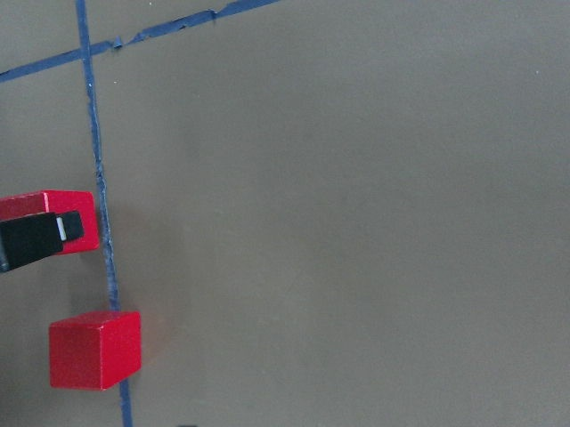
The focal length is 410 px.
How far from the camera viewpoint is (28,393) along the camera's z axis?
0.384m

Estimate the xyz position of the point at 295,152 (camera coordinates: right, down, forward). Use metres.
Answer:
(0.007, -0.047, 0.327)

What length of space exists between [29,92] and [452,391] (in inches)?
17.68

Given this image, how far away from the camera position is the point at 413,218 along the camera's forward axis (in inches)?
11.96

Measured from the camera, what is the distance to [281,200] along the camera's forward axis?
1.079 ft

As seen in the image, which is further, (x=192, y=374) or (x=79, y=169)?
(x=79, y=169)

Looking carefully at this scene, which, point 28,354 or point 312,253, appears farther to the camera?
point 28,354

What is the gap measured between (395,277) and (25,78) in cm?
38.6

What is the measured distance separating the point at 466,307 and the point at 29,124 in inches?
16.28

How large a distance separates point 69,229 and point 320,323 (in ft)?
0.659

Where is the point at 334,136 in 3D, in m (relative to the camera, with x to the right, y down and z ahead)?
(0.037, -0.059, 0.319)

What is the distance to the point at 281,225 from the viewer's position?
1.078 ft

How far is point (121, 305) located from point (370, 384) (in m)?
0.220

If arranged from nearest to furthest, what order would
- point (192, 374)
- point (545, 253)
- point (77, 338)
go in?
point (545, 253), point (77, 338), point (192, 374)

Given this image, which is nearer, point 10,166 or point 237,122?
point 237,122

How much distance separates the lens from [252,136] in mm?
336

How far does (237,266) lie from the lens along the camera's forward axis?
33.7cm

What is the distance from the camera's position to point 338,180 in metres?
0.318

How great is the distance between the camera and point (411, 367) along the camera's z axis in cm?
30.2

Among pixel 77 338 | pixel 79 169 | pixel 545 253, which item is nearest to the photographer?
pixel 545 253

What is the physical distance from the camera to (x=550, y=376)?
0.280 m

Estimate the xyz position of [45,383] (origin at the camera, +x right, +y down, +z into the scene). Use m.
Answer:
(-0.222, 0.159, 0.379)

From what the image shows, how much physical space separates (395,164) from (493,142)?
0.224ft
